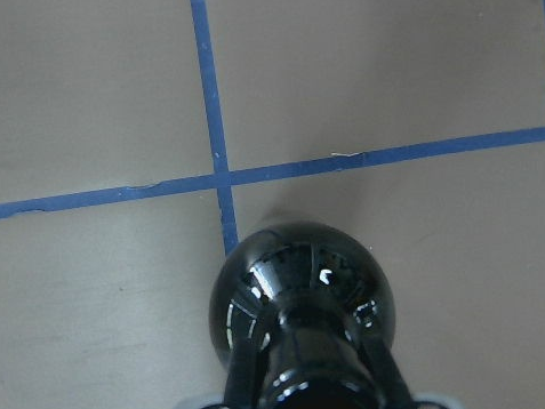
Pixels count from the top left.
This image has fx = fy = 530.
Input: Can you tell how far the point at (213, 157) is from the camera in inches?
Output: 14.2 inches
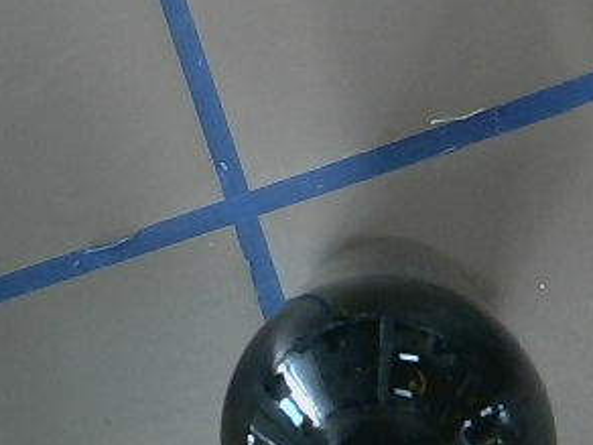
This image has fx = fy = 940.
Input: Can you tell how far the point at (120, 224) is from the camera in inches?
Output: 14.4 inches
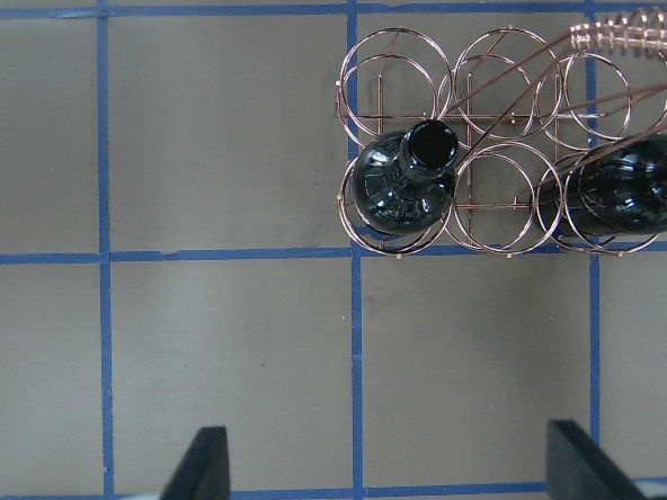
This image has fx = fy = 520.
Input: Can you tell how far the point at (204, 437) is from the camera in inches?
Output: 5.4 inches
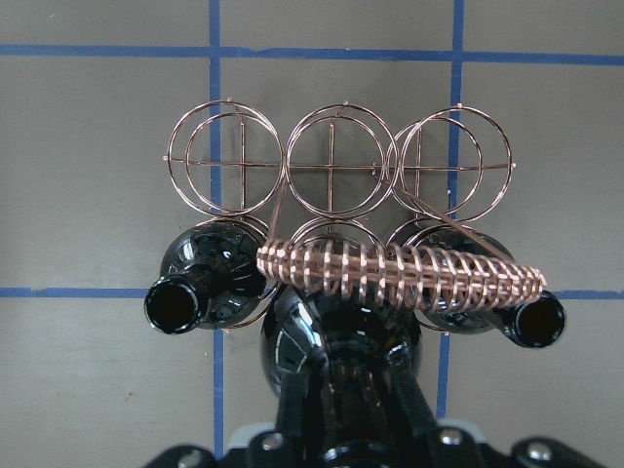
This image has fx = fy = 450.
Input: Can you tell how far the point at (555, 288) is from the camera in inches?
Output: 18.6 inches
